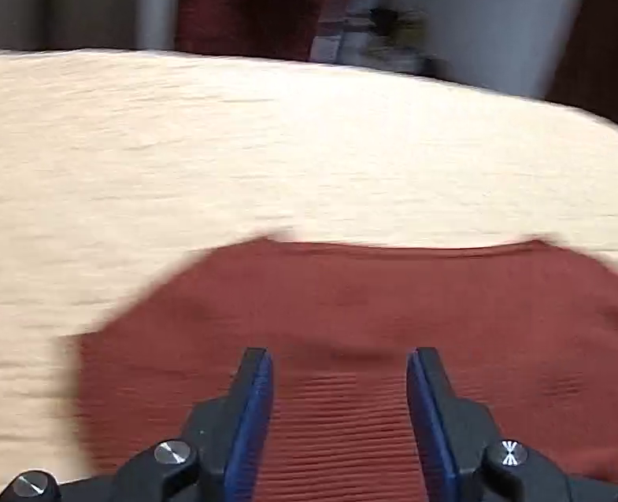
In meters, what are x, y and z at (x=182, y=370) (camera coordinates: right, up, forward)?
(-0.056, -0.052, 0.203)

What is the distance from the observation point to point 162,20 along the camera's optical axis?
2.985 ft

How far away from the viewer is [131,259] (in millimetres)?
259

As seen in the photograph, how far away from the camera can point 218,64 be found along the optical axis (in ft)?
1.595

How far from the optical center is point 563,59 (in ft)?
7.022

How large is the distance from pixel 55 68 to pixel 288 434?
44.3cm

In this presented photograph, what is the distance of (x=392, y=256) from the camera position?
287 mm

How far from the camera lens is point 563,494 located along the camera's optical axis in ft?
0.214

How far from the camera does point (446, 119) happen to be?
18.26 inches

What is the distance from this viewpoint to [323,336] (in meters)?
0.228

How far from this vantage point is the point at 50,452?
169mm

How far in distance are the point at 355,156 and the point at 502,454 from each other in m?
0.322

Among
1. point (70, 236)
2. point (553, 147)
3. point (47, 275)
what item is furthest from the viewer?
point (553, 147)

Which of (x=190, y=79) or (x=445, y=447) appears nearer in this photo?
(x=445, y=447)

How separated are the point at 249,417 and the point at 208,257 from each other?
0.165 metres

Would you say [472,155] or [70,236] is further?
[472,155]

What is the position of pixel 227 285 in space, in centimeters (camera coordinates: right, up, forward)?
(-4.1, -1.7, 24.1)

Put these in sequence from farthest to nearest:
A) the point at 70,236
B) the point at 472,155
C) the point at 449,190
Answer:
the point at 472,155 > the point at 449,190 > the point at 70,236

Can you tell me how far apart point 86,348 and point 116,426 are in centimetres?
4.8

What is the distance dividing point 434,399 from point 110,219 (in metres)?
0.242

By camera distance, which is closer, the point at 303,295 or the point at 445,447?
the point at 445,447

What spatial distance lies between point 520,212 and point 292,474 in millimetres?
277

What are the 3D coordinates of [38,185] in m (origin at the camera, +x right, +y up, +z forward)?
(-0.184, 0.043, 0.292)
